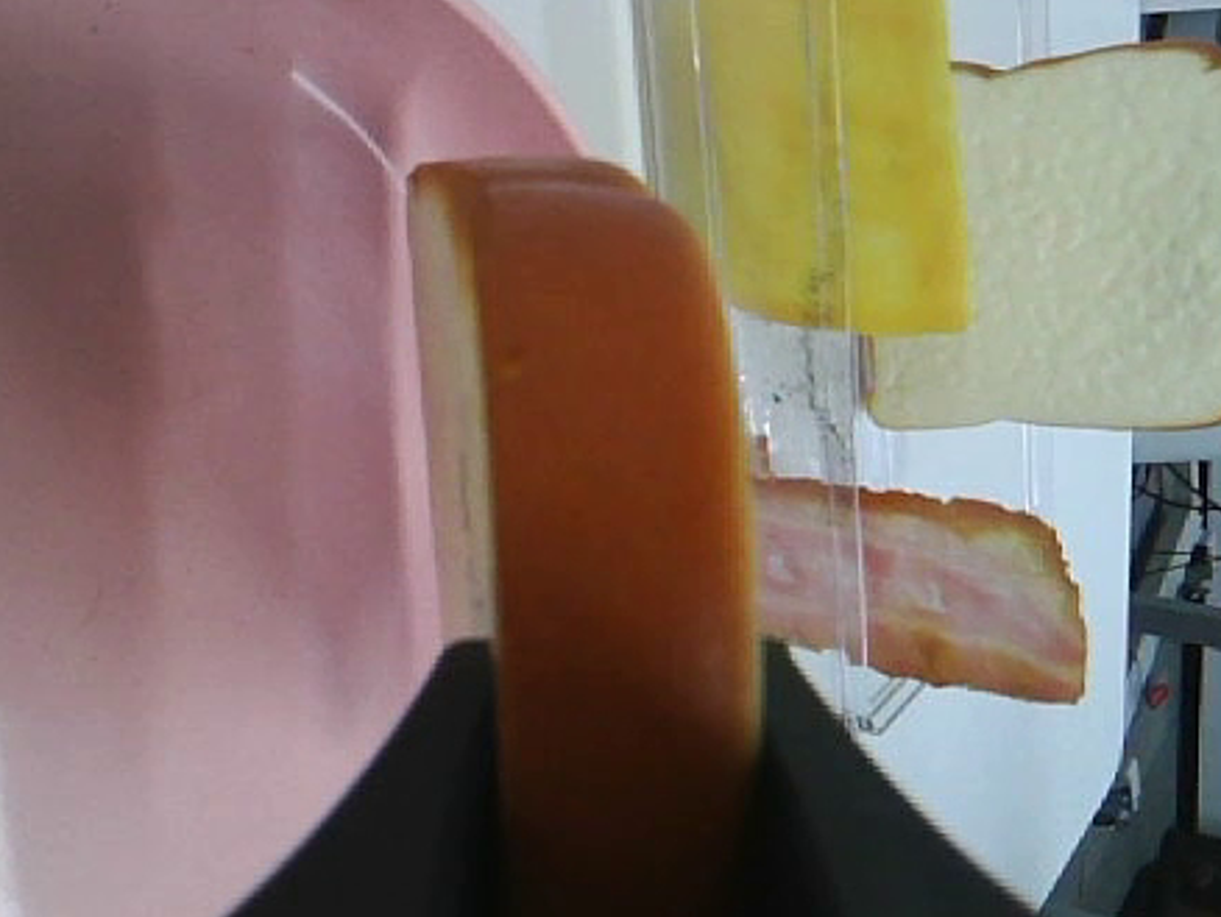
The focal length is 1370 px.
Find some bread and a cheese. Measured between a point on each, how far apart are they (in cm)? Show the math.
Bread: pixel (1177, 199), depth ~ 35.8 cm
Cheese: pixel (823, 40), depth ~ 28.2 cm
Gap across the image ~ 10.6 cm
Depth gap = 35.8 - 28.2 = 7.6 cm
Straight-line distance = sqrt(gap across the image**2 + depth gap**2) = sqrt(10.6**2 + 7.6**2) = 13.0 cm
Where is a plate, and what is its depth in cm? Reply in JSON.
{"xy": [82, 578], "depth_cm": 20.3}
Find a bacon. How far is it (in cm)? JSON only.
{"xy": [974, 597], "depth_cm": 29.2}
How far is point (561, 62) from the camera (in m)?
0.292
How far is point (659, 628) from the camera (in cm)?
9.2
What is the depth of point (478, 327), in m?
0.097
